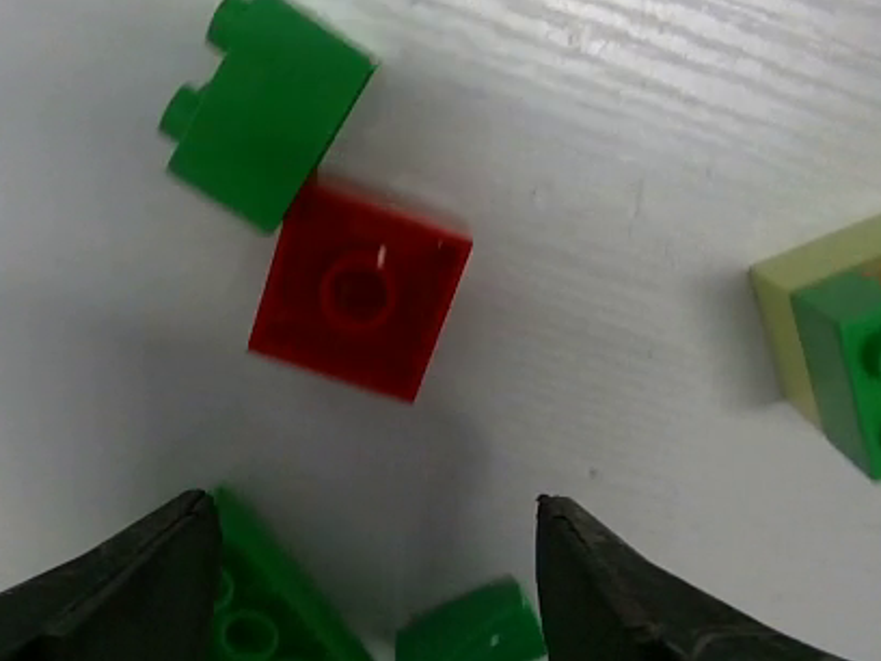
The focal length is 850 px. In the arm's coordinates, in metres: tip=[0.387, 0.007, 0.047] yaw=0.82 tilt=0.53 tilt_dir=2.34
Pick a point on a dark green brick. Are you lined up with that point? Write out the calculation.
Dark green brick: pixel (266, 106)
Going straight down, the gripper lands at: (376, 438)
Offset right in the image ≈ -0.015 m
Offset up in the image ≈ 0.067 m
Image right, in the arm's axes = (cos(yaw), sin(yaw)) = (cos(0.82), sin(0.82)) = (0.682, 0.731)
Image up, in the arm's axes = (-sin(yaw), cos(yaw)) = (-0.731, 0.682)
Move = offset right * image right + offset up * image up = -0.015 * (0.682, 0.731) + 0.067 * (-0.731, 0.682) = (-0.059, 0.035) m
Goal = tip + move = (0.387, 0.007) + (-0.059, 0.035) = (0.328, 0.042) m
Distance to move = sqrt((-0.059)^2 + 0.035^2) = 0.069 m
Lined up (within 0.02 m)? 0.069 >= 0.02, so no
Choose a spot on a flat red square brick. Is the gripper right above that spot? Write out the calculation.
Flat red square brick: pixel (363, 290)
Going straight down, the gripper lands at: (376, 438)
Offset right in the image ≈ -0.002 m
Offset up in the image ≈ 0.037 m
Image right, in the arm's axes = (cos(yaw), sin(yaw)) = (cos(0.82), sin(0.82)) = (0.682, 0.731)
Image up, in the arm's axes = (-sin(yaw), cos(yaw)) = (-0.731, 0.682)
Move = offset right * image right + offset up * image up = -0.002 * (0.682, 0.731) + 0.037 * (-0.731, 0.682) = (-0.028, 0.024) m
Goal = tip + move = (0.387, 0.007) + (-0.028, 0.024) = (0.359, 0.031) m
Distance to move = sqrt((-0.028)^2 + 0.024^2) = 0.037 m
Lined up (within 0.02 m)? 0.037 >= 0.02, so no
